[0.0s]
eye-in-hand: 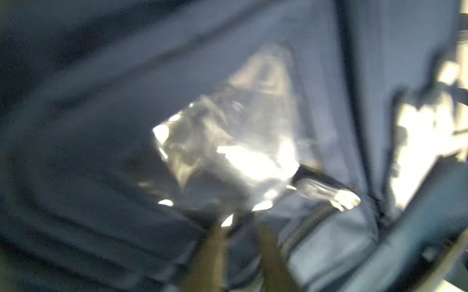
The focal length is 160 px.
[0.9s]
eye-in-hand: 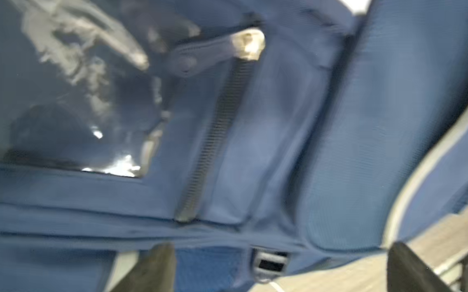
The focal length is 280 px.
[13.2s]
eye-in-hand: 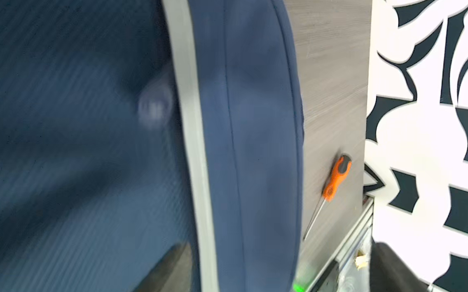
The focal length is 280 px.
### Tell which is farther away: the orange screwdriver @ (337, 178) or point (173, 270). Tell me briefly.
The orange screwdriver @ (337, 178) is further.

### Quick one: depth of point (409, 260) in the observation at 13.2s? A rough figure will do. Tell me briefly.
I'd say 694 millimetres.

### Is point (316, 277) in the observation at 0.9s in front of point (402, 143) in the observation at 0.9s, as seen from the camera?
no

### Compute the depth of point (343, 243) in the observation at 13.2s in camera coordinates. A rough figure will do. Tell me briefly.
Approximately 606 millimetres.

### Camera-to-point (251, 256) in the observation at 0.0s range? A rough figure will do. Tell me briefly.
About 68 millimetres from the camera.

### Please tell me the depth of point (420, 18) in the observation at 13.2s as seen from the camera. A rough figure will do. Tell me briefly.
The camera is 497 millimetres from point (420, 18) in the observation at 13.2s.

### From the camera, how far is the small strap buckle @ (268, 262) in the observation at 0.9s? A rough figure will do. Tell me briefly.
About 215 millimetres.

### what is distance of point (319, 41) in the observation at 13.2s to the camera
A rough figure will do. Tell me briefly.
Roughly 393 millimetres from the viewpoint.

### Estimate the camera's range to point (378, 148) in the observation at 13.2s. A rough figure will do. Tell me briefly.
That's 654 millimetres.

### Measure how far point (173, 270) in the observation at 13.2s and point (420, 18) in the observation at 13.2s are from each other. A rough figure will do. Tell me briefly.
Just about 636 millimetres.

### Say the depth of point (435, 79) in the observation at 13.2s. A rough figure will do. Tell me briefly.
Point (435, 79) in the observation at 13.2s sits about 514 millimetres away.

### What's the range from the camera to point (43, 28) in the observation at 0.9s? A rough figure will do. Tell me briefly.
It's about 116 millimetres away.

